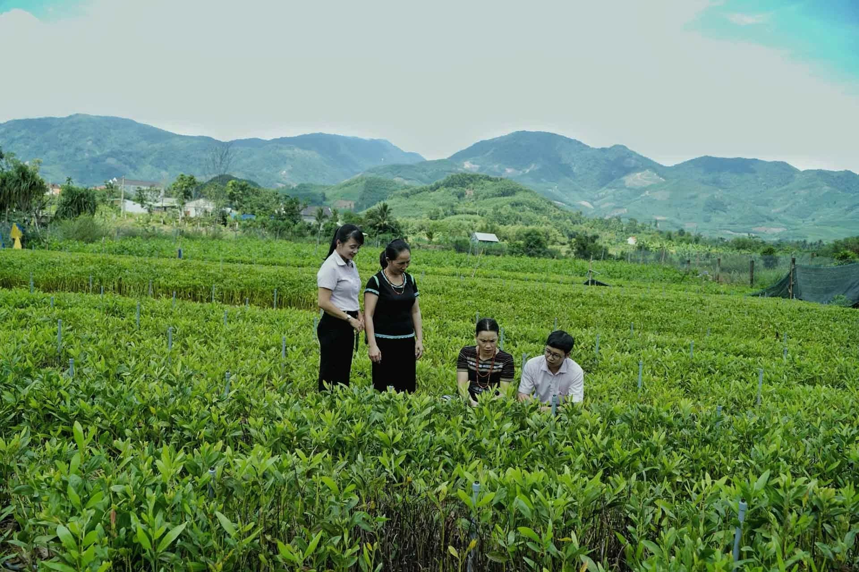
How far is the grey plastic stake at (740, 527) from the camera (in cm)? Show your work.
Edges: (743, 500), (735, 562)
Actual span: about 25.4 cm
Span in the image = sqrt((743 - 735)^2 + (562 - 500)^2) = 63 px
Focal length: about 600 px
Depth = focal length * actual span / span in the image = 600 * 25.4 / 63 = 241.9 cm
